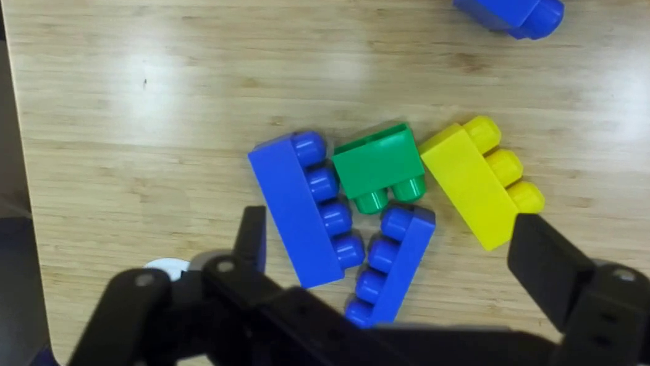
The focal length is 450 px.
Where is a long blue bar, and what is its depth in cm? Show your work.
Position in the image: (298, 211)
Opposite edges: (280, 136), (337, 280)
Size in pixels = sqrt((337 - 280)^2 + (280 - 136)^2) = 155 px
Real size ≈ 12.4 cm
Distance from the camera = focal length * real size / size in pixels = 450 * 12.4 / 155 = 36.0 cm
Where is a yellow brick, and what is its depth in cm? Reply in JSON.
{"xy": [474, 186], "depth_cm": 34.0}
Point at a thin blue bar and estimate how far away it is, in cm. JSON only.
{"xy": [403, 268], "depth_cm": 36.0}
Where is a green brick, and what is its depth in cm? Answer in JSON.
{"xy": [380, 162], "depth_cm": 34.4}
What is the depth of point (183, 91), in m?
0.39
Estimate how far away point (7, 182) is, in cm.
95.3
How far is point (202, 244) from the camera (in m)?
0.42
